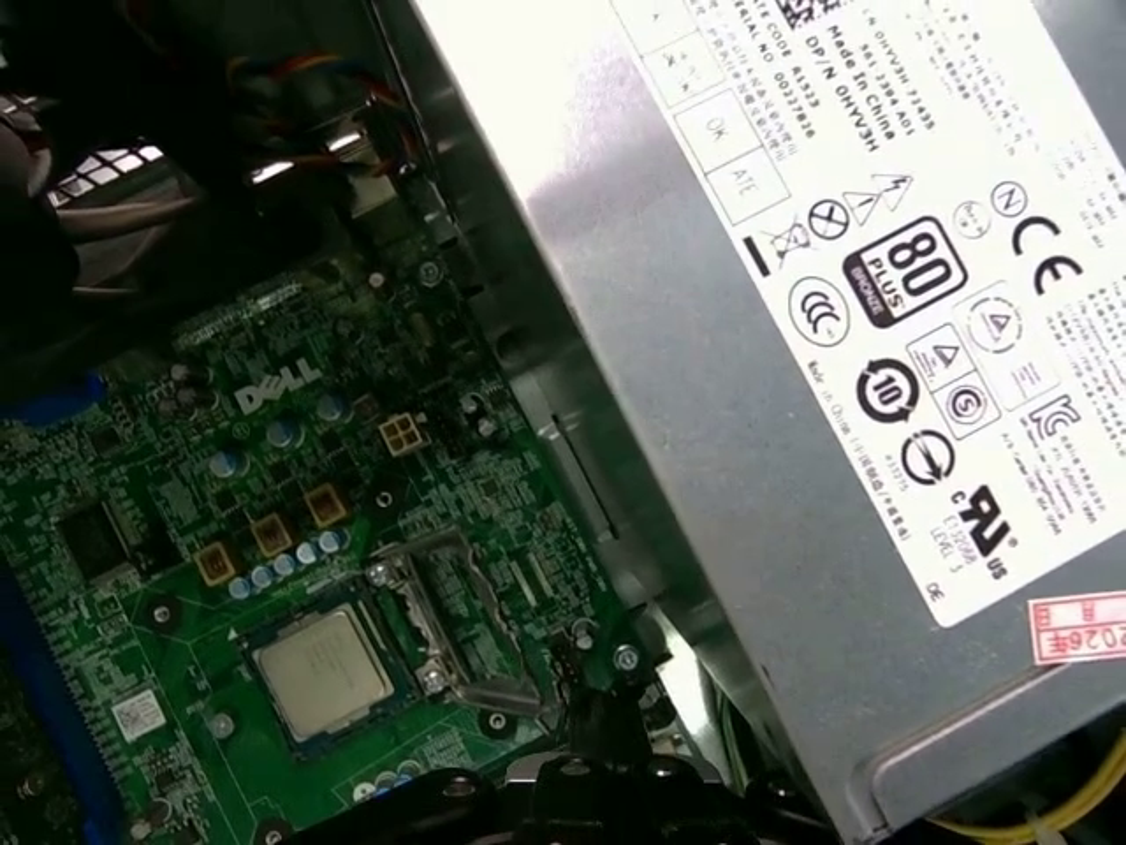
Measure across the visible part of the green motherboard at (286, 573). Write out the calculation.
Actual span ~ 15.9 cm
Edges: (68, 685), (539, 445)
Span in the image = sqrt((539 - 68)**2 + (685 - 445)**2) = 529 px
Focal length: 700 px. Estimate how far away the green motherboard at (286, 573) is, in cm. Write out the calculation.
Distance = focal length * actual span / span in the image = 700 * 15.9 / 529 = 21.0 cm
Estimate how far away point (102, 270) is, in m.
0.151
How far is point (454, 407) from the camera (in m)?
0.214
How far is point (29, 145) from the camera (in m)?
0.123
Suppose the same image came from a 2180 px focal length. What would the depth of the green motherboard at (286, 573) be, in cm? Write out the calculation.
Distance = focal length * actual span / span in the image = 2180 * 15.9 / 529 = 65.5 cm
